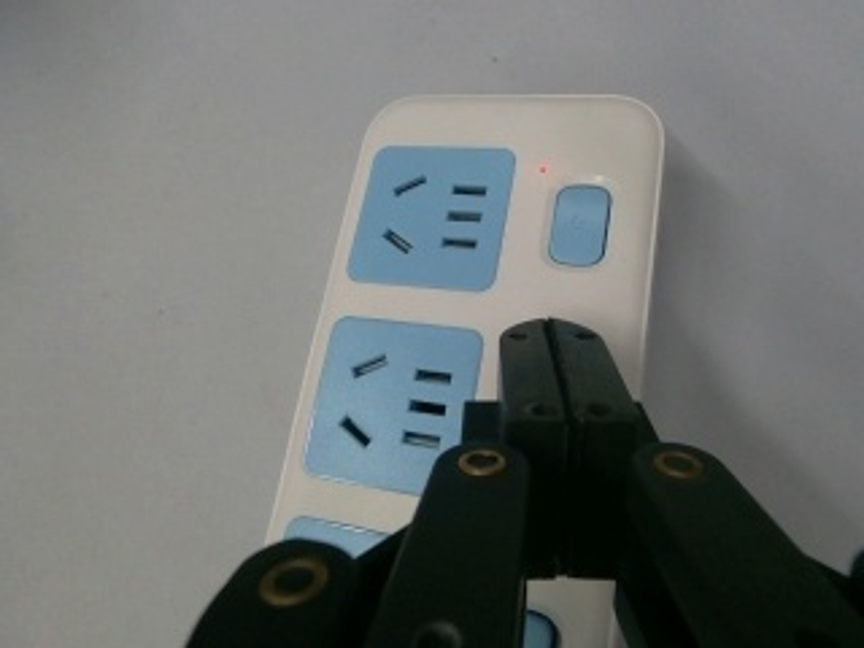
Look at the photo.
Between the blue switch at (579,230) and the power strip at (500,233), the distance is 16mm.
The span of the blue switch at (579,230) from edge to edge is 11mm.
